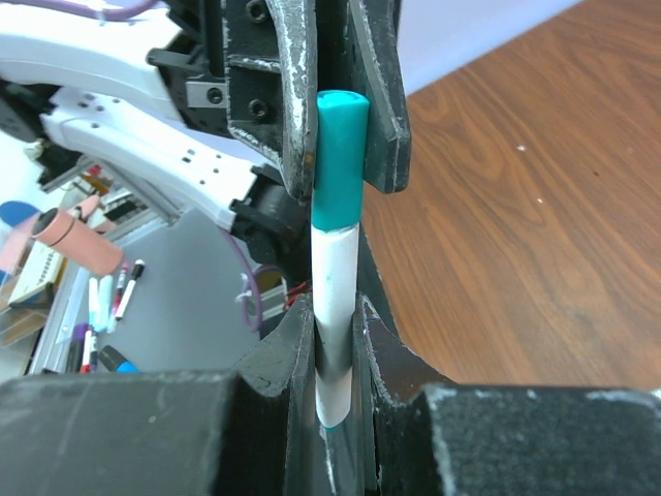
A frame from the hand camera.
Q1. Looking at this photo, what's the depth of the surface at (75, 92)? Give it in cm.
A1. 38.1 cm

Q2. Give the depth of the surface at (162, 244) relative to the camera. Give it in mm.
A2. 727 mm

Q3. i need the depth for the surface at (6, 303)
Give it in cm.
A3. 166.7 cm

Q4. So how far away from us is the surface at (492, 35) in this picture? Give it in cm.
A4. 62.7 cm

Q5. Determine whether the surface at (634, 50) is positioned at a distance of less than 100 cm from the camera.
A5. yes

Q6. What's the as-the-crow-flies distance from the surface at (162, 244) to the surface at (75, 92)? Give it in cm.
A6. 37.7 cm

